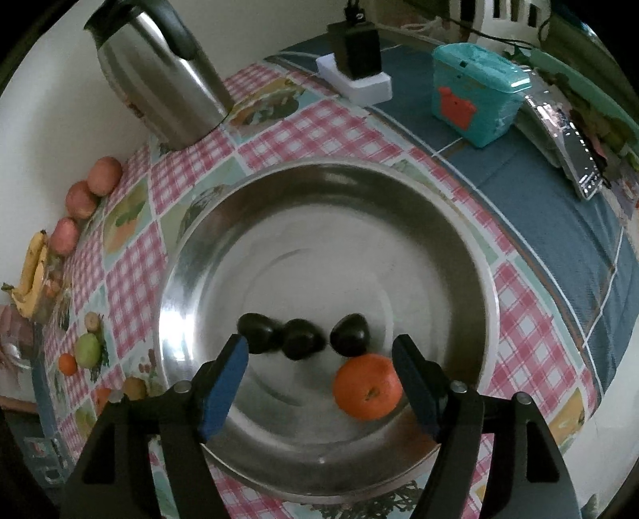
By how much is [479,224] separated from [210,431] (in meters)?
0.204

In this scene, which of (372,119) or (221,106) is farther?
(221,106)

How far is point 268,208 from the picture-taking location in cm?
18.6

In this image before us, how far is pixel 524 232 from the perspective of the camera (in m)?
0.144

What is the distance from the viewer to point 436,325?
5.55 inches

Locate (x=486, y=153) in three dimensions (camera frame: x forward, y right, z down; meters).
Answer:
(0.171, 0.159, -0.115)

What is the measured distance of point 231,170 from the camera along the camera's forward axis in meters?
0.225

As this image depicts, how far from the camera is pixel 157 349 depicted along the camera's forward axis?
5.90 inches

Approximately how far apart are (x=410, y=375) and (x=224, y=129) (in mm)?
322

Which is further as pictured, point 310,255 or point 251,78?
point 251,78

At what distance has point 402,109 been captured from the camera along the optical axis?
20.5cm

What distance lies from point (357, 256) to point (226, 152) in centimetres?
19.2

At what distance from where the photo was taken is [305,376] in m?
0.154

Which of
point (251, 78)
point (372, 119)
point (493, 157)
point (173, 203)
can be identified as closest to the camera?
point (493, 157)

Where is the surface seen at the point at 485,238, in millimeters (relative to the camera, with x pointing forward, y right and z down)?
(151, 125, -27)

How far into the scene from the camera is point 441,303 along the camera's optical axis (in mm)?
142

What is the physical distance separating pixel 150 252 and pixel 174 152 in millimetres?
161
